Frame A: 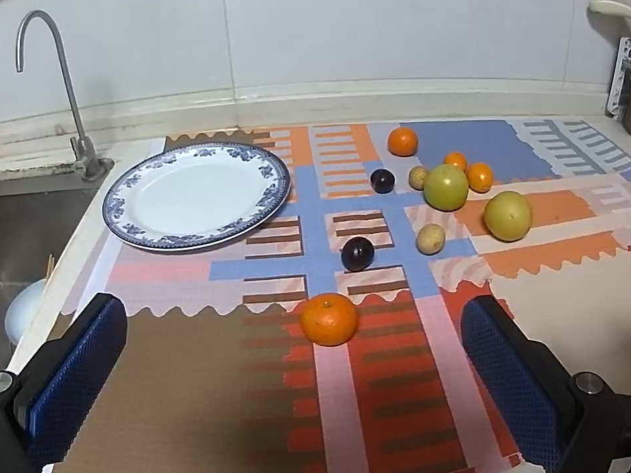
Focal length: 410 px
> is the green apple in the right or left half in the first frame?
right
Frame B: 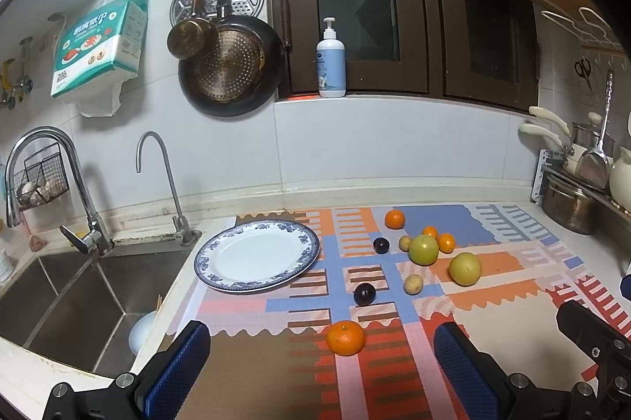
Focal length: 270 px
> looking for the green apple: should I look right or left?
right
